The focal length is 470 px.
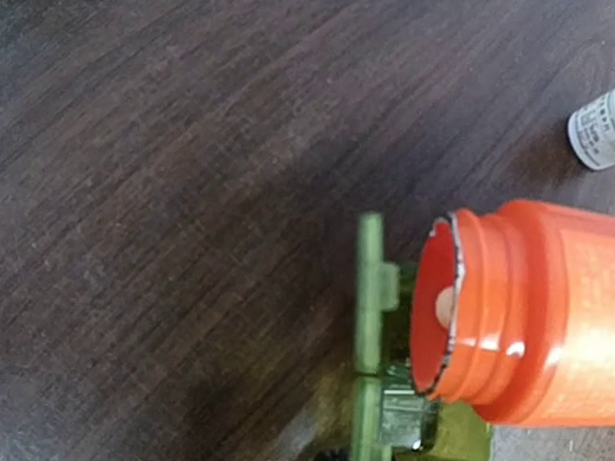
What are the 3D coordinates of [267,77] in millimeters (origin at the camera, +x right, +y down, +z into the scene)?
(-14, -50, 147)

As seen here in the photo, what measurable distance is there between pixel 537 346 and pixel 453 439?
0.055m

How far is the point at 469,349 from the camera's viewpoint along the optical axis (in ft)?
0.269

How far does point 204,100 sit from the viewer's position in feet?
0.459

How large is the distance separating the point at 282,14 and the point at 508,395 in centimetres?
13.9

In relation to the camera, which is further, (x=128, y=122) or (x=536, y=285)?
(x=128, y=122)

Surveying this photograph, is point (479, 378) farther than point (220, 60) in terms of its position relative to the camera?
No

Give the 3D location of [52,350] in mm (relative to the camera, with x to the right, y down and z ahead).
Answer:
(-71, 33, 113)

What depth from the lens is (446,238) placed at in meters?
0.092

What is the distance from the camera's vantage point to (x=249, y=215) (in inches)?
5.37

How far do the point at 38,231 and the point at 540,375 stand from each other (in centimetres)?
13.0

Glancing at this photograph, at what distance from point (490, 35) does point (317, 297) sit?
0.137 m

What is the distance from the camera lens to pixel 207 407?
0.122m

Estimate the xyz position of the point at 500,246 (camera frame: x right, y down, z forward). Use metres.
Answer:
(0.038, 0.003, 0.086)

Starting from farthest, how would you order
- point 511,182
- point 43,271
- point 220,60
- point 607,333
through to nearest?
point 511,182 → point 220,60 → point 43,271 → point 607,333

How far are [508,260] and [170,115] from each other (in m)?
0.104

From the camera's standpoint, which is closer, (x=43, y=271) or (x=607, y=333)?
(x=607, y=333)

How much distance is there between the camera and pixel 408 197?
0.497 feet

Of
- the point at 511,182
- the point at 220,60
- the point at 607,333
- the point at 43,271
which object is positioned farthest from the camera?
the point at 511,182

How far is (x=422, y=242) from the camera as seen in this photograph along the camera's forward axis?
0.150m

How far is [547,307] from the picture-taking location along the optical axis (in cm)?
7.8

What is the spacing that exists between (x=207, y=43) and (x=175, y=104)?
2.5 centimetres

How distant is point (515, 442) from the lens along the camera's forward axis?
0.470 feet
